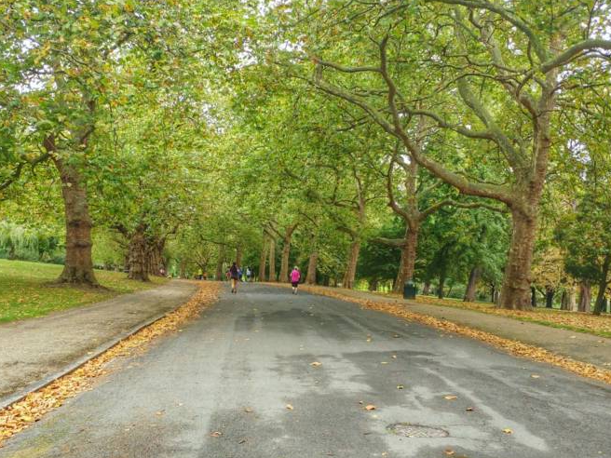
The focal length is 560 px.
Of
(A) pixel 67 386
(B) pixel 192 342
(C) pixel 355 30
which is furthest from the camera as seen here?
(C) pixel 355 30

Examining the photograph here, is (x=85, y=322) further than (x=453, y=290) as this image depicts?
No

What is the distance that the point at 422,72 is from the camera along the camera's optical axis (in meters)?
19.6

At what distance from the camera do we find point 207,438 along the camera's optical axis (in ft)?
17.6

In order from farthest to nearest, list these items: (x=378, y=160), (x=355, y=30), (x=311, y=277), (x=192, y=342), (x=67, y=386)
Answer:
(x=311, y=277), (x=378, y=160), (x=355, y=30), (x=192, y=342), (x=67, y=386)

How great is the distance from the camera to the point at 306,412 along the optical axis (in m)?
6.36

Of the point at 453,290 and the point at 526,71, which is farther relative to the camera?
the point at 453,290

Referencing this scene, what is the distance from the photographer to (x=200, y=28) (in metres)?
11.3

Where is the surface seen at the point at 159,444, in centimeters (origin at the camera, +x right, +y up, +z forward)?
(-139, -205, 521)

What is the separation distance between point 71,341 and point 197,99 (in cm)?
600

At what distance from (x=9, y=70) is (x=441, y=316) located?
14.7 m

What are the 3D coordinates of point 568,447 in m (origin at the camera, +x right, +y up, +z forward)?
(2.53, -2.11, 5.54)

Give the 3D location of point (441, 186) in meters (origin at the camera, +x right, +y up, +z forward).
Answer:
(7.44, 2.31, 31.53)

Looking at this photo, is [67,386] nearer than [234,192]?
Yes

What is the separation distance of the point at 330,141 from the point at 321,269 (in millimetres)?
41438

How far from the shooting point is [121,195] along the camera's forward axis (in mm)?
21672

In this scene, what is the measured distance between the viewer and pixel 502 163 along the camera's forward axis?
83.2ft

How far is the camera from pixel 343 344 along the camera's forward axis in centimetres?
1157

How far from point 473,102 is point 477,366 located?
1428cm

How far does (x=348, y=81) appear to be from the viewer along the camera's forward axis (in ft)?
74.4

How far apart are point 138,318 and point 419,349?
809 centimetres

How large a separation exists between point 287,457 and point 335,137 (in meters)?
17.6

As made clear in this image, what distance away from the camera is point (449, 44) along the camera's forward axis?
17.7 metres
